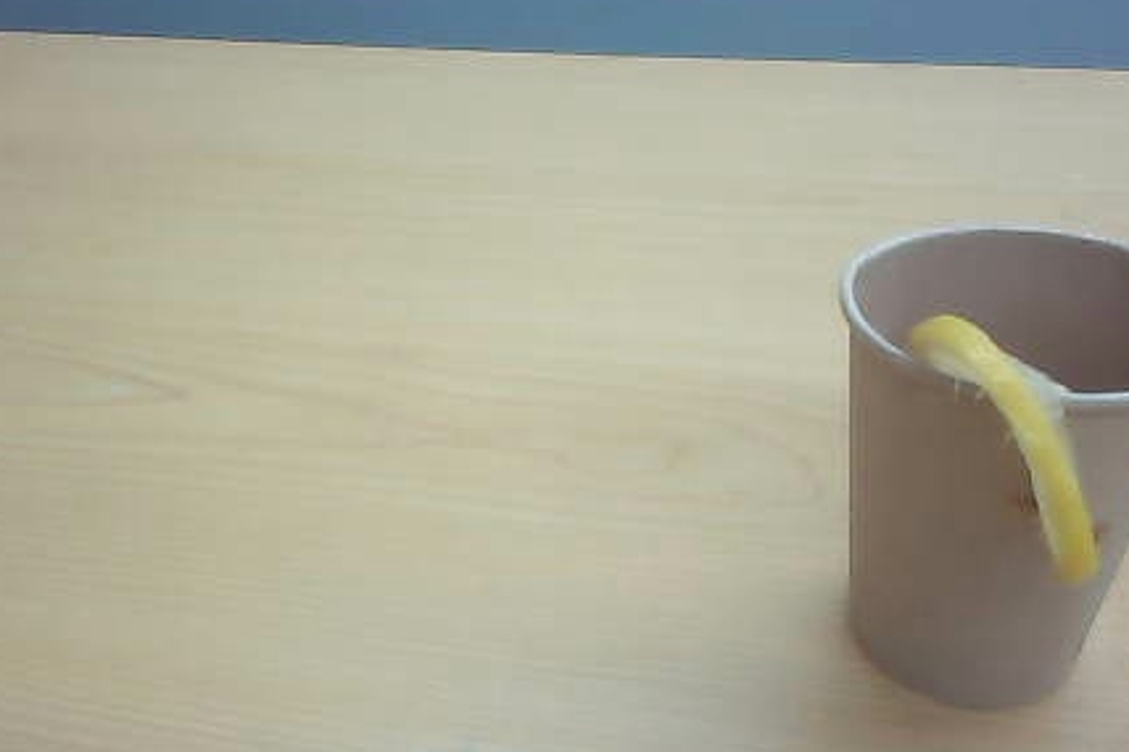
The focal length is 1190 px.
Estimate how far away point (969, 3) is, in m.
1.423
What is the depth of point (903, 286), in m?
0.279
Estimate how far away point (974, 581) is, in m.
0.253
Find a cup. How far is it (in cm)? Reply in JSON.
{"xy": [961, 610], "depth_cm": 26.0}
